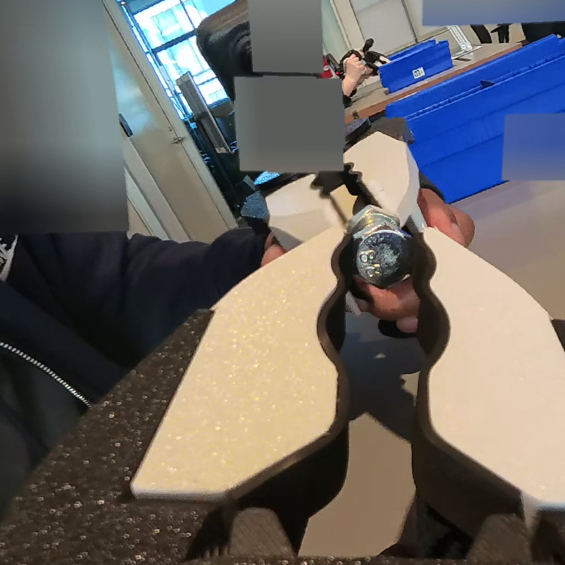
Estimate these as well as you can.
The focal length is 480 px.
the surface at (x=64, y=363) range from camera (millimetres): 356
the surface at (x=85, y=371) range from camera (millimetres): 366
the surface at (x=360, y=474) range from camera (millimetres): 241
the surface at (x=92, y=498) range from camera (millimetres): 70
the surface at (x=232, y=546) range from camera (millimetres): 62
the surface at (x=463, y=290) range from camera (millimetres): 97
